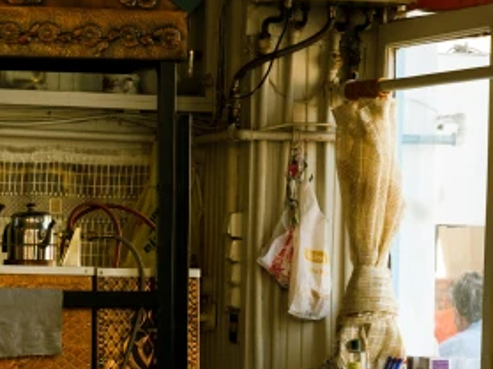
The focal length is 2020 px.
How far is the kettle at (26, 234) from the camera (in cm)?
598.0
